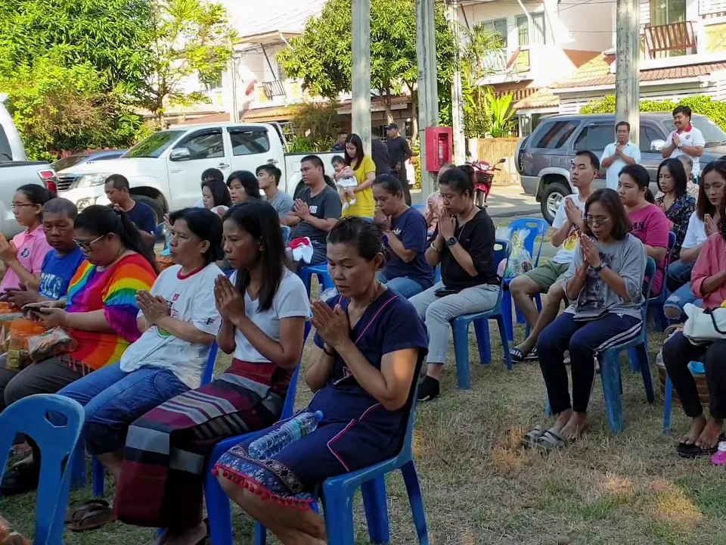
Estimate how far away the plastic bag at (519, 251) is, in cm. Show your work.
Opposite edges: (524, 230), (515, 277)
True size ≈ 38.5 cm
Size in pixels = √((524 - 515)² + (277 - 230)²) = 48 px
Focal length ≈ 850 px
Distance from the camera = focal length · true size / size in pixels = 850 · 38.5 / 48 = 681.8 cm
